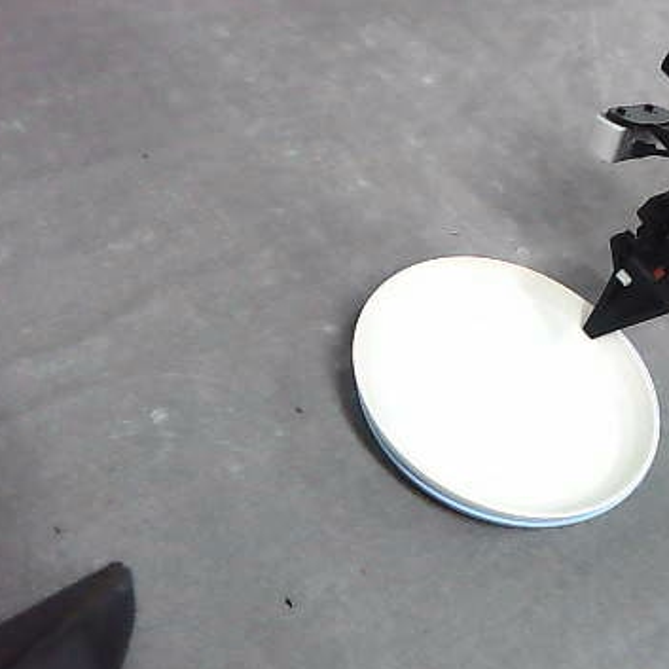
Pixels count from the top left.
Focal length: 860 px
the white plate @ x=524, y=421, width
20.5 centimeters
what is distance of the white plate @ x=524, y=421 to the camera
54.7 centimeters
